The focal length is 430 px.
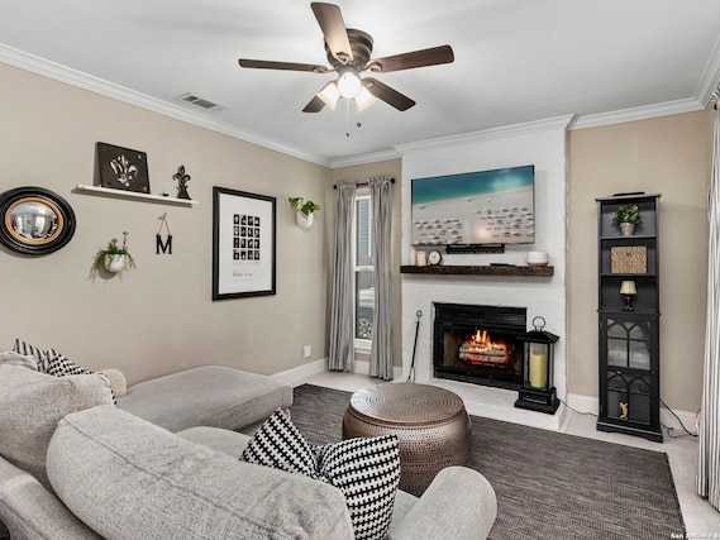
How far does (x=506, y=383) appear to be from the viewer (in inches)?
159

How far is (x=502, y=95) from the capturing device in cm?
326

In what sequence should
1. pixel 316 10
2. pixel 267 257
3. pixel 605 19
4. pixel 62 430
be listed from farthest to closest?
1. pixel 267 257
2. pixel 605 19
3. pixel 316 10
4. pixel 62 430

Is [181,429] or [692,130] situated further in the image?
[692,130]

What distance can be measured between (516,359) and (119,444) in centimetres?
369

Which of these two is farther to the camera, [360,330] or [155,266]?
[360,330]

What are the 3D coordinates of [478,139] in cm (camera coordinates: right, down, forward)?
(118, -129, 419)

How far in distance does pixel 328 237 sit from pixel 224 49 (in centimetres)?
280

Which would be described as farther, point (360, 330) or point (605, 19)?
point (360, 330)

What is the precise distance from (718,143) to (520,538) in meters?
2.53

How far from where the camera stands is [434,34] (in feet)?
7.98

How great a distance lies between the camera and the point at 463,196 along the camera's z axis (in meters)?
4.20

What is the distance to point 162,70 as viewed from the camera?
9.62 ft

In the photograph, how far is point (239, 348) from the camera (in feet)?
13.8

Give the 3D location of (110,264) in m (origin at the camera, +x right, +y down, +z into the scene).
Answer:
(-1.77, -0.04, 3.10)

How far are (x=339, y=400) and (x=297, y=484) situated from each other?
331cm

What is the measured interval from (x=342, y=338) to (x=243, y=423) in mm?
2327

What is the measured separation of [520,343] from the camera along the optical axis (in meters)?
4.02

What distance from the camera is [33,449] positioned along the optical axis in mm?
1290

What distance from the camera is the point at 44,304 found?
2.86 meters

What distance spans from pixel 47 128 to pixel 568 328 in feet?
14.1

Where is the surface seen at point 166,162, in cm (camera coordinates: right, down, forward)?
(-159, -89, 357)

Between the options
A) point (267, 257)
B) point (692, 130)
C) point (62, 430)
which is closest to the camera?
point (62, 430)
